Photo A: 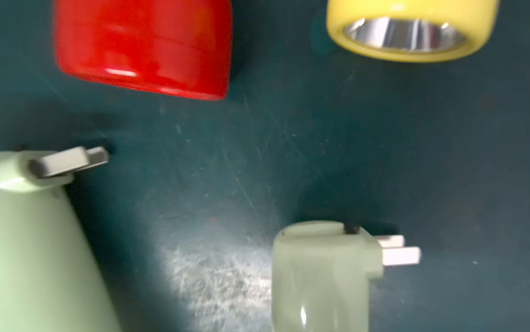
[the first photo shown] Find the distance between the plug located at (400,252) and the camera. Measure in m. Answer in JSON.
{"value_m": 0.112}

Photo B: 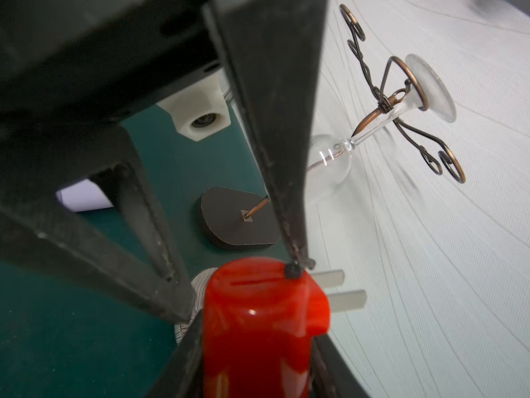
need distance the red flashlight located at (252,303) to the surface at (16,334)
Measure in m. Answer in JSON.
{"value_m": 0.257}

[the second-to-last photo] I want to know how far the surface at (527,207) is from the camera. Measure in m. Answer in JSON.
{"value_m": 0.110}

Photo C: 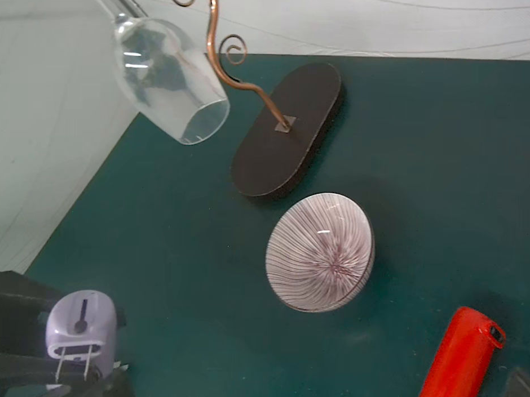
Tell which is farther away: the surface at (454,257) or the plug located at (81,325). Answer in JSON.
{"value": "surface at (454,257)"}

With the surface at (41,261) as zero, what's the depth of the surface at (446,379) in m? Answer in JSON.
{"value_m": -0.433}

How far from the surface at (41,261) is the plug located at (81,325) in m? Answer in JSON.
{"value_m": 0.545}

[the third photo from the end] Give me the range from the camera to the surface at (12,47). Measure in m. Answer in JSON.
{"value_m": 0.137}

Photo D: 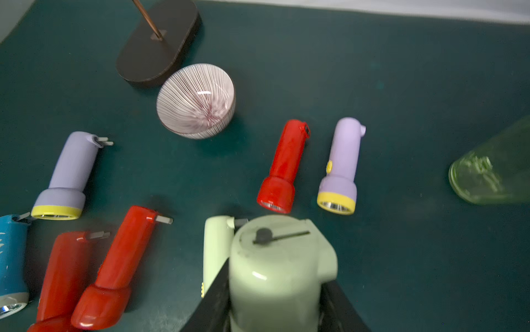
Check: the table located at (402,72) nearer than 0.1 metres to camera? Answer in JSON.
{"value": false}

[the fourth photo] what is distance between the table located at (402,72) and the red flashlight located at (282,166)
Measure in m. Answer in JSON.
{"value_m": 0.283}

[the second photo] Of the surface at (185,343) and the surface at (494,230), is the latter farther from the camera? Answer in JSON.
{"value": true}

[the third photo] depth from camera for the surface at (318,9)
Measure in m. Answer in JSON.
{"value_m": 0.534}

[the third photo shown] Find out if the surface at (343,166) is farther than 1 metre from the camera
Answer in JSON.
{"value": false}

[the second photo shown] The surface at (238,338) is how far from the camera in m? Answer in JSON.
{"value_m": 0.068}

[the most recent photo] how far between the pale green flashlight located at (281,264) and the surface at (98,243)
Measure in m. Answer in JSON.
{"value_m": 0.328}

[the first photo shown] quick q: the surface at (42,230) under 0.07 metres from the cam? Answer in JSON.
{"value": false}

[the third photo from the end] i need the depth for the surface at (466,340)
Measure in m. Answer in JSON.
{"value_m": 0.376}

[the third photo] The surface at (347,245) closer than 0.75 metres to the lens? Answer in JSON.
{"value": true}

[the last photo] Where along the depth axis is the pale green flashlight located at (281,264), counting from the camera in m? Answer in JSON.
{"value_m": 0.063}

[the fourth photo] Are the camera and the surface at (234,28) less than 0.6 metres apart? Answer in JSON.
{"value": true}

